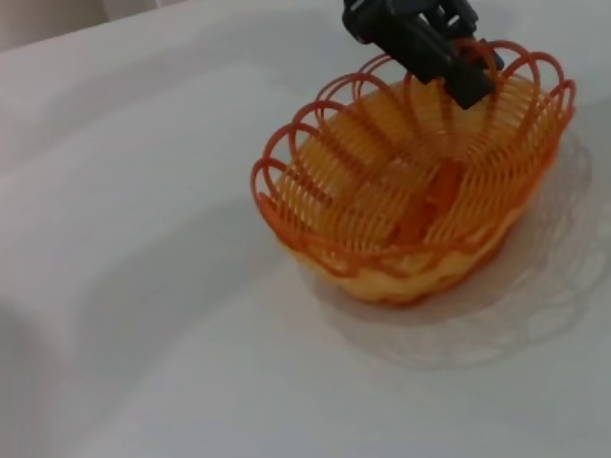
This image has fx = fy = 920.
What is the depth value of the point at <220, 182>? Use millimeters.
Roughly 491 mm from the viewpoint.
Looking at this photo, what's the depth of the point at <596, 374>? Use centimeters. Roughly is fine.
Roughly 32 cm from the viewpoint.
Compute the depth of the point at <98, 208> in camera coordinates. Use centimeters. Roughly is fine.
It's 49 cm away.
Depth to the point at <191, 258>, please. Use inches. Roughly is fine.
The point at <191, 258> sits about 17 in away.
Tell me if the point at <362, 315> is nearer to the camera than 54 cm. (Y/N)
Y
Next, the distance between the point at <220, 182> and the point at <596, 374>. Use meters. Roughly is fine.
Just about 0.24 m.
